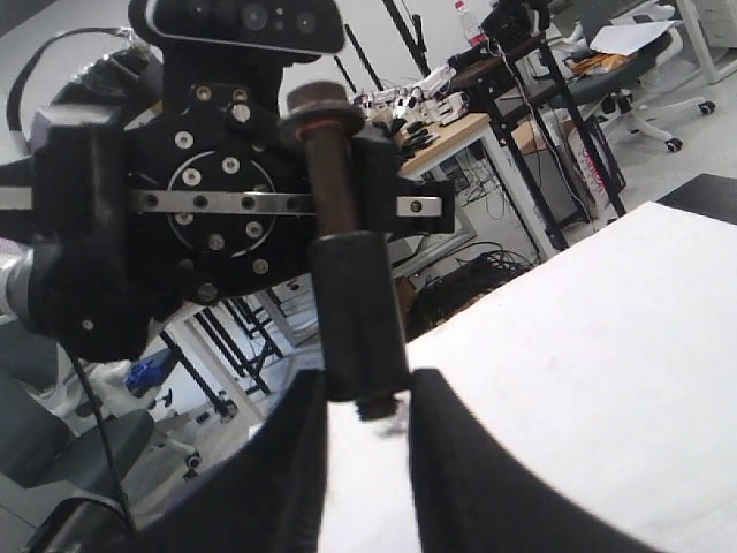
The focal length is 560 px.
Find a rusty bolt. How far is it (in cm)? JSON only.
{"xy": [323, 138], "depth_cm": 12.9}
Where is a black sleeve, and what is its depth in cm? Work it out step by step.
Location: (359, 322)
Edges: (349, 234), (370, 398)
Apparent size = sqrt((370 - 349)^2 + (398 - 234)^2) = 165 px
Physical size: about 3.4 cm
Distance = focal length * physical size / apparent size = 560 * 3.4 / 165 = 11.5 cm
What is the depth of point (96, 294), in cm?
16.9
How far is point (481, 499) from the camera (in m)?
0.071
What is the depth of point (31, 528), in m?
0.413
